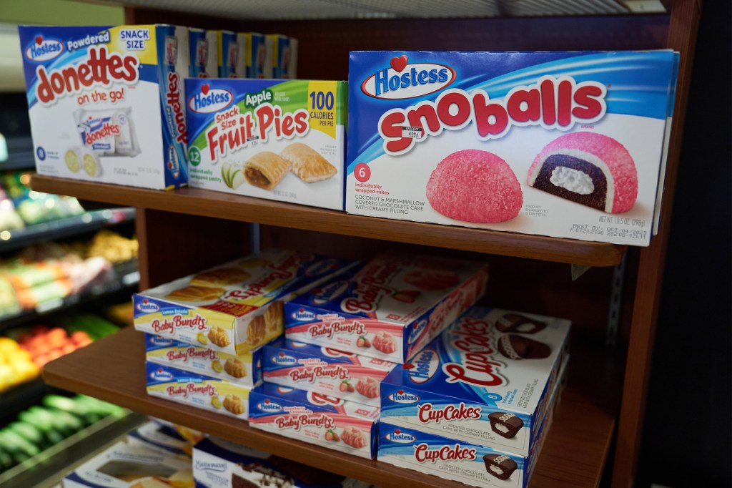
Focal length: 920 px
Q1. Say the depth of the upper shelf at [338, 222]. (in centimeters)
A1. 82.8

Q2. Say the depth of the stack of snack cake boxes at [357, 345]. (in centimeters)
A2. 89.4

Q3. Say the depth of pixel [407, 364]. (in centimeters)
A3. 87.8

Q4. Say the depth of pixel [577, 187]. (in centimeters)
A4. 73.6

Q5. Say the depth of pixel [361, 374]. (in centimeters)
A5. 88.3

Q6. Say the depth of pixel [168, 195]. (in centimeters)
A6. 89.9

